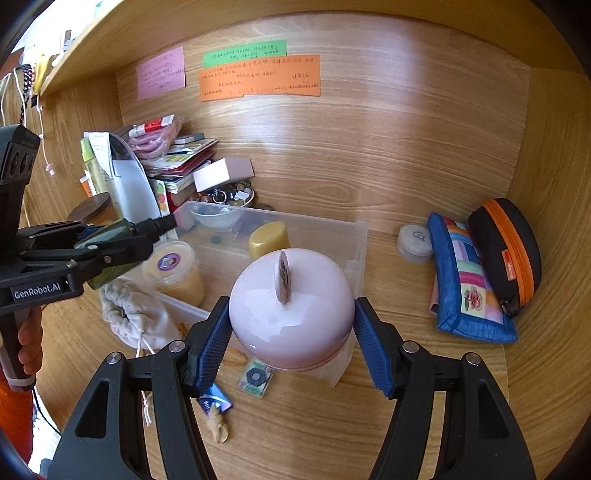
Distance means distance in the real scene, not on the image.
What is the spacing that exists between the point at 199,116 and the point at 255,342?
394 mm

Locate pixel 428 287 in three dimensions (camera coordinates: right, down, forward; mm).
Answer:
(186, 58, 269)

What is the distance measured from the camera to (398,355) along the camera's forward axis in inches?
2.73

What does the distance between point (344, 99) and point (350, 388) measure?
1.124 ft

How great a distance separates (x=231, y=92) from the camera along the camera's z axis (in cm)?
29.2

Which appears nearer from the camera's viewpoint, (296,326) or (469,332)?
(296,326)

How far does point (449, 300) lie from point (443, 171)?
0.19 metres

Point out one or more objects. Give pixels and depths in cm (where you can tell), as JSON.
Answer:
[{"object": "pale pink domed jar", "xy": [292, 332], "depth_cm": 8.5}, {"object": "small white pot", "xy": [416, 240], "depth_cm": 30.3}, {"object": "green bottle", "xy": [115, 233], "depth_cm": 14.4}, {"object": "blue patchwork pouch", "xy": [469, 281], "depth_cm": 19.2}, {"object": "white drawstring bag", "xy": [126, 314], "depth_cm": 15.3}, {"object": "orange zip", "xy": [513, 249]}]

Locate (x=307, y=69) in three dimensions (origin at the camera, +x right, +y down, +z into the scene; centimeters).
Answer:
(2.0, -24.1, 24.3)

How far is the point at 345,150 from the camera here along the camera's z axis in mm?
304

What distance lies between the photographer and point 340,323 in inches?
3.62

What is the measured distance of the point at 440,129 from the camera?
23.2cm

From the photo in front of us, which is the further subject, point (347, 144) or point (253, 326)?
point (347, 144)

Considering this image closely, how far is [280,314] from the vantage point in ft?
0.29

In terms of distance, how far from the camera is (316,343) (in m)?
0.09

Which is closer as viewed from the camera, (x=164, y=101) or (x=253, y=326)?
(x=253, y=326)

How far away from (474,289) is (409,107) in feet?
0.78

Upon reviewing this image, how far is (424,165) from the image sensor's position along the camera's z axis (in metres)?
0.27
